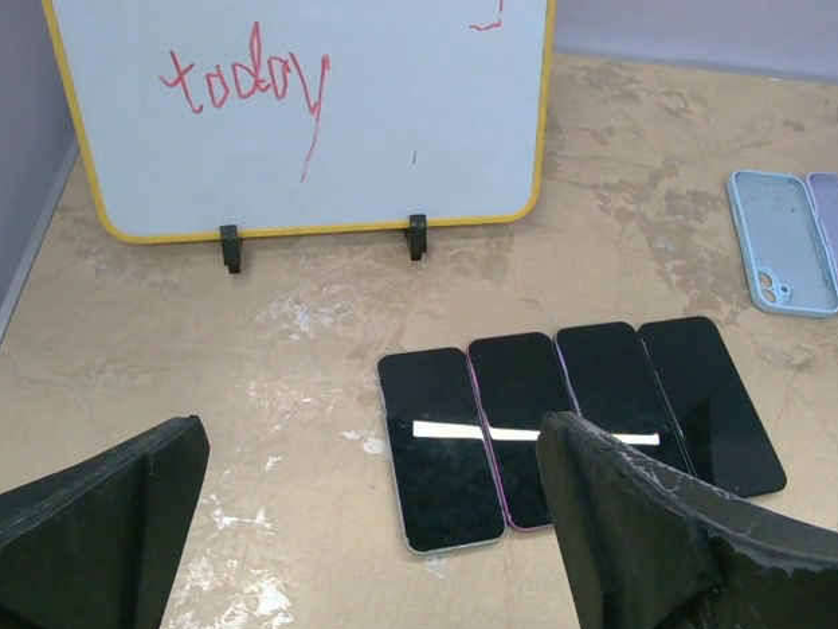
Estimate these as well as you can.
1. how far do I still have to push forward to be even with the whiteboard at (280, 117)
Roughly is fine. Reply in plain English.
The remaining forward travel before the fingers are even with the whiteboard is 12 in.
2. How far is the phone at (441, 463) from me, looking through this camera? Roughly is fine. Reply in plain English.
The distance between the lens and the phone at (441, 463) is 16 in.
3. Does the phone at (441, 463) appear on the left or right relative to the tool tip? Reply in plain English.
Aligning the TCP with the phone at (441, 463) requires a shift to the right.
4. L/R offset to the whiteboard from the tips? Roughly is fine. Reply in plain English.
Laterally, the whiteboard lies away from the gripper tips by 3 in left.
